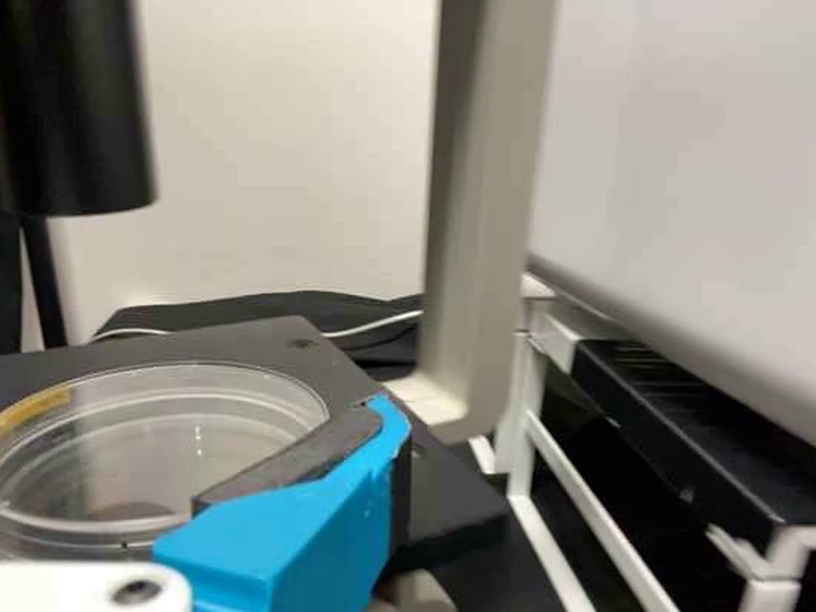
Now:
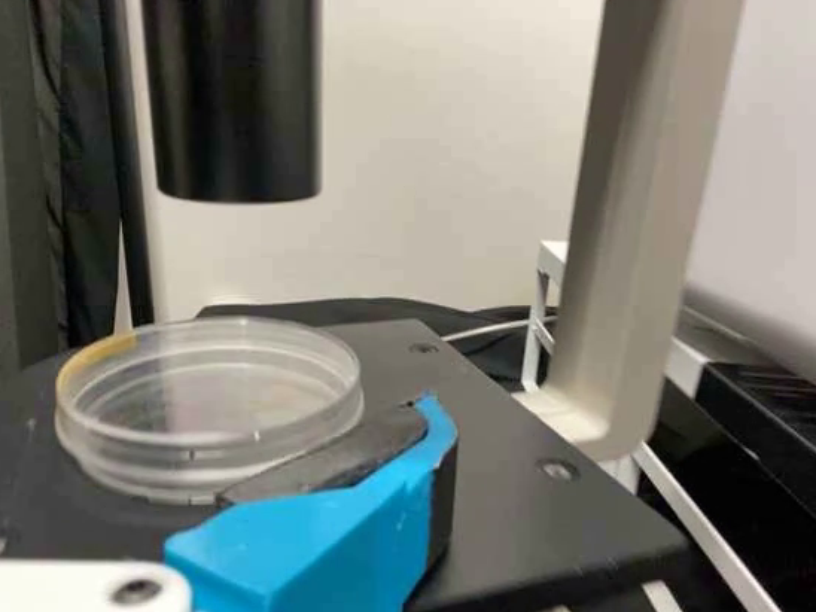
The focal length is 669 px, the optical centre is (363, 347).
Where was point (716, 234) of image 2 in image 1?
[579, 220]
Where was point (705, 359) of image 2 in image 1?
[577, 337]
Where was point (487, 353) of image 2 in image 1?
[401, 341]
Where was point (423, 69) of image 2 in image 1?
[323, 63]
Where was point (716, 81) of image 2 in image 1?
[533, 82]
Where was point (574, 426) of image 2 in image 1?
[437, 410]
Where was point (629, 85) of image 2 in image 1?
[459, 88]
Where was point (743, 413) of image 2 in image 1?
[606, 385]
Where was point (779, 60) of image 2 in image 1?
[620, 55]
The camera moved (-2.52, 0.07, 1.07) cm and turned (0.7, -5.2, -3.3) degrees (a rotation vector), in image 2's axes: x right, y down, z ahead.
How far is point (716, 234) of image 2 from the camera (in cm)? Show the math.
Match in image 1: (579, 220)
Lens distortion: small
Corrected for the turn = (579, 220) rotated by (-0.7, 5.2, 3.3) degrees = (655, 239)
Shift in x = 655 - 716 = -61 px
Pixels from centre = 655 - 363 = 292 px
Depth = (focal length * move right - pixels from centre * move ahead) / shift = (669 * (-2.52) - 292 * 1.07) / (-61) = (-1685.88 - 312.44) / (-61) = -1998.32 / (-61) = 32.8 cm
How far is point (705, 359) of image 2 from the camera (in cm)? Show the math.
Match in image 1: (577, 337)
Lens distortion: small
Corrected for the turn = (577, 337) rotated by (-0.7, 5.2, 3.3) degrees = (646, 360)
Shift in x = 646 - 705 = -59 px
Pixels from centre = 646 - 363 = 283 px
Depth = (focal length * move right - pixels from centre * move ahead) / shift = (669 * (-2.52) - 283 * 1.07) / (-59) = (-1685.88 - 302.81) / (-59) = -1988.69 / (-59) = 33.7 cm
